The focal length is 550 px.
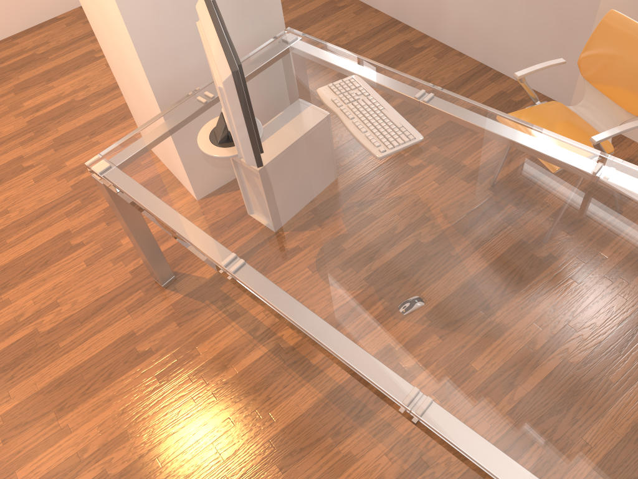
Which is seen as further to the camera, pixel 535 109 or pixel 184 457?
pixel 535 109

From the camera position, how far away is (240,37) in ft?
8.11

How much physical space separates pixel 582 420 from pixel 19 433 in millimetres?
2058

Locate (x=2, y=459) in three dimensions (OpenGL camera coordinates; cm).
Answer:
(-123, -85, -214)

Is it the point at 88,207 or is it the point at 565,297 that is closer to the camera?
the point at 565,297

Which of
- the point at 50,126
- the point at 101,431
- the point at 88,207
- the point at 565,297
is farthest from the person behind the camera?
the point at 50,126

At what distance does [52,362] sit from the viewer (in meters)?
2.39

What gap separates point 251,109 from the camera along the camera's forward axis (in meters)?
1.74

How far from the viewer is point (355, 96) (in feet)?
6.78

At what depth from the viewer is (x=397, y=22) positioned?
12.5ft

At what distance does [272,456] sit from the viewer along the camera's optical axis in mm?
2031

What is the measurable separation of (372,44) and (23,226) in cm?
239

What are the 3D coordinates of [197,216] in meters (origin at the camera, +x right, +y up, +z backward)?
(-0.40, 0.08, -1.81)

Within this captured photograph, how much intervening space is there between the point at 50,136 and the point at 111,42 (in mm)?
1205

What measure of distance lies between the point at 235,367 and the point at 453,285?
43.8 inches

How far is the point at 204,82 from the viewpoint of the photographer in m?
2.49

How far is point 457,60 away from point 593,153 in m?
1.86

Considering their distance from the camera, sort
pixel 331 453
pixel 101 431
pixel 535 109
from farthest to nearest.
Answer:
pixel 535 109 → pixel 101 431 → pixel 331 453

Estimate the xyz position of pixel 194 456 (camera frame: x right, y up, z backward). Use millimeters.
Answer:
(-464, -808, -2063)

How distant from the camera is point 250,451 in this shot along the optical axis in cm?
205

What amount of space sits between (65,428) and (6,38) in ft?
11.2

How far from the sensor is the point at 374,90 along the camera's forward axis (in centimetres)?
211
